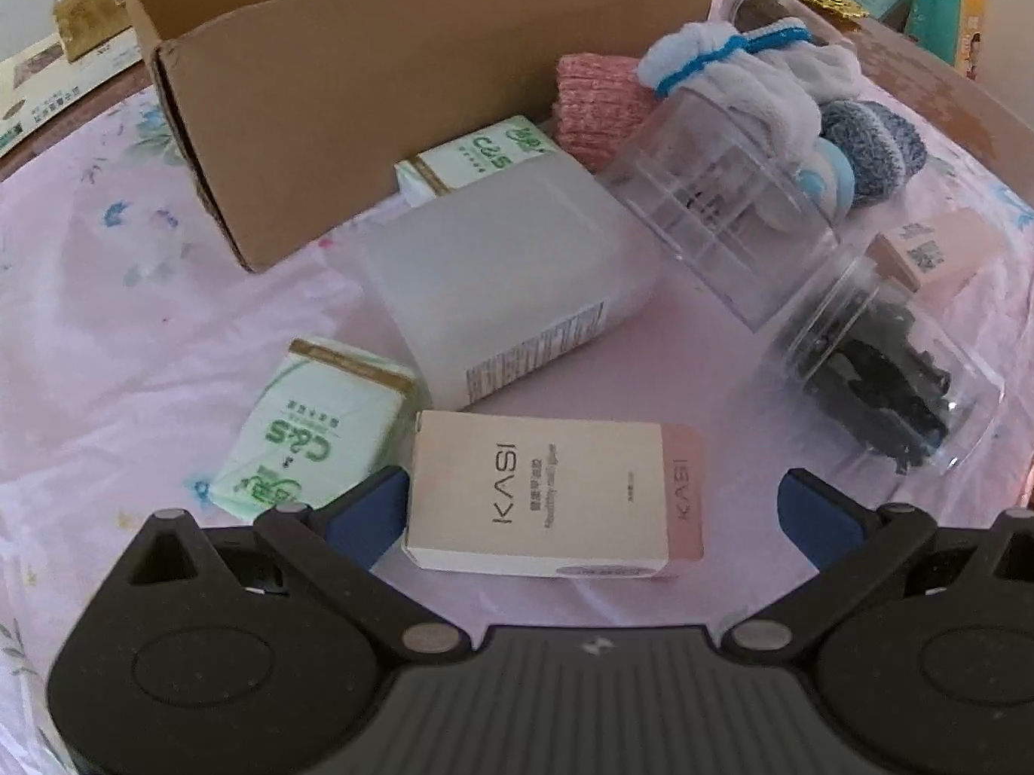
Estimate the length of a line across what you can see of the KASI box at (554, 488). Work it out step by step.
Actual span ≈ 4.3 cm
Opposite edges: (549, 577), (558, 419)
Apparent span = √((558 − 549)² + (577 − 419)²) = 158 px
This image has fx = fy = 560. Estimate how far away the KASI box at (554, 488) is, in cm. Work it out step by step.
Depth = focal length × actual span / apparent span = 560 × 4.3 / 158 = 15.2 cm
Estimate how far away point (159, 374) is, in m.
0.165
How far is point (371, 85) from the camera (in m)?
0.175
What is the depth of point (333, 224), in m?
0.212
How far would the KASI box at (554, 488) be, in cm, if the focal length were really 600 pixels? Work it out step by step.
Depth = focal length × actual span / apparent span = 600 × 4.3 / 158 = 16.3 cm
